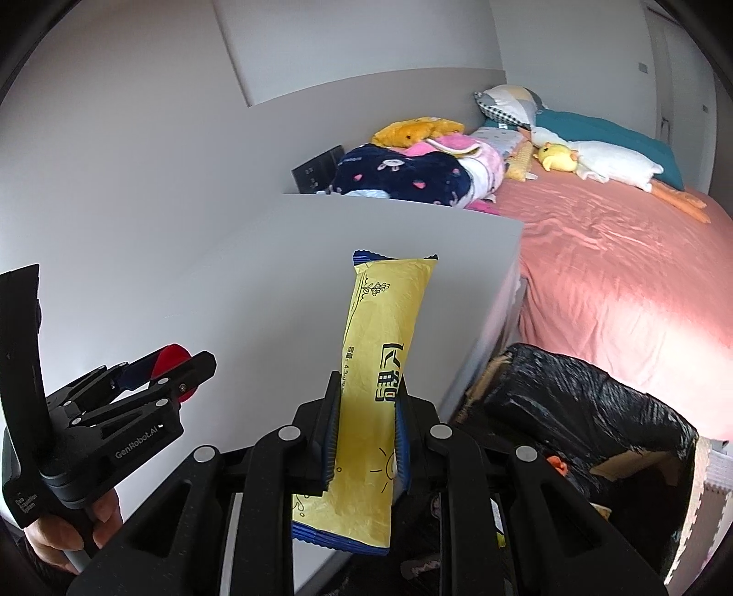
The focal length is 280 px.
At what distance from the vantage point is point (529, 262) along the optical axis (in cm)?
64.9

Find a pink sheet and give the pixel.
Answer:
[619,275]

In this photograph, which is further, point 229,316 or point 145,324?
point 145,324

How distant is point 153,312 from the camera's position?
37.7 centimetres

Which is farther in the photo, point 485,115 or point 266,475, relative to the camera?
point 485,115

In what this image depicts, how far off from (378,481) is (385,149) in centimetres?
66.7

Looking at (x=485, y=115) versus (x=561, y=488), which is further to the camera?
(x=485, y=115)

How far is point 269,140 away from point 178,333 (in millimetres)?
428

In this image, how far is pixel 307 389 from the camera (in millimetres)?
220

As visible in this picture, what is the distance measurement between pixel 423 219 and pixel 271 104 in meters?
0.43

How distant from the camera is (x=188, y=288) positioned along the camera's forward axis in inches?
15.45

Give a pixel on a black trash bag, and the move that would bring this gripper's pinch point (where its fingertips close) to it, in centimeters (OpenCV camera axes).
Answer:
(577, 413), offset (25.8, 9.1, 13.0)

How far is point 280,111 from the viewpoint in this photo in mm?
475

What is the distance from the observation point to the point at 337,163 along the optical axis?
0.65 m

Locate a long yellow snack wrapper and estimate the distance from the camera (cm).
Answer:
[380,367], 10.9 cm

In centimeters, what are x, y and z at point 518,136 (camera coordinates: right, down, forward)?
(78.8, -90.9, 111.0)

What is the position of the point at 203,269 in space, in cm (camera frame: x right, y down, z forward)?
(-28.3, -6.9, 42.0)

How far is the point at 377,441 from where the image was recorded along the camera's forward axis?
0.10 meters

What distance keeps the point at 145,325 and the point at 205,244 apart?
0.20 metres

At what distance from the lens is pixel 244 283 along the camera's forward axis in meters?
0.35
